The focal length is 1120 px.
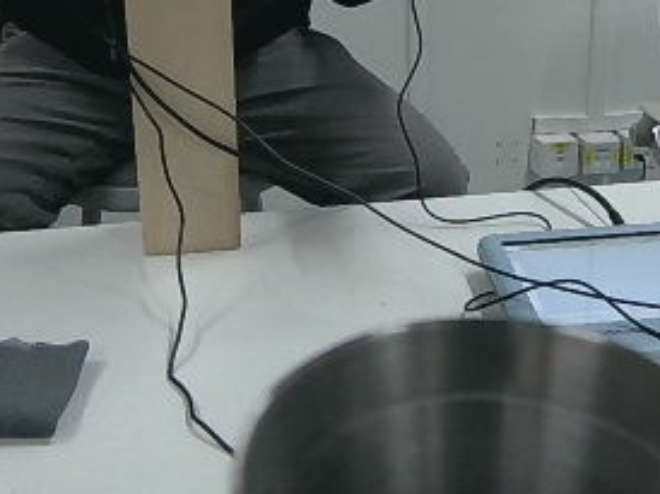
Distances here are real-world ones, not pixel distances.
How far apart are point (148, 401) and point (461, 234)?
0.390 meters

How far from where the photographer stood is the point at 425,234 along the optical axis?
1105 mm

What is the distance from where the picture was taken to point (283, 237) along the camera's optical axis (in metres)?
1.112

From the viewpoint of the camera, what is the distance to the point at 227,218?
1.069 meters

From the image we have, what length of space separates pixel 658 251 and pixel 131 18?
0.509m

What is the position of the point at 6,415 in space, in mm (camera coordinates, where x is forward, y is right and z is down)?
(793, -222, 115)

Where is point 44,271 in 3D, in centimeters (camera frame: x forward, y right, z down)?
(105.2, -26.3, 2.1)

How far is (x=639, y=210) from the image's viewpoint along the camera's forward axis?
112.5 cm

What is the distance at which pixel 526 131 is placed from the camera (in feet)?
8.284

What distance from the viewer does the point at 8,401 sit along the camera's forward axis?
31.86 inches

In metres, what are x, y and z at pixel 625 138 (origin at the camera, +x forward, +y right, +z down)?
(2.539, 0.678, -0.248)

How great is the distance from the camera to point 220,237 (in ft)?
3.530

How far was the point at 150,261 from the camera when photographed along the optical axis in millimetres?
1063

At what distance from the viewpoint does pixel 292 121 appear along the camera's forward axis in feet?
4.333

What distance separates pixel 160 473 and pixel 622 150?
77.51 inches

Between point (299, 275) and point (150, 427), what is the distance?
262mm
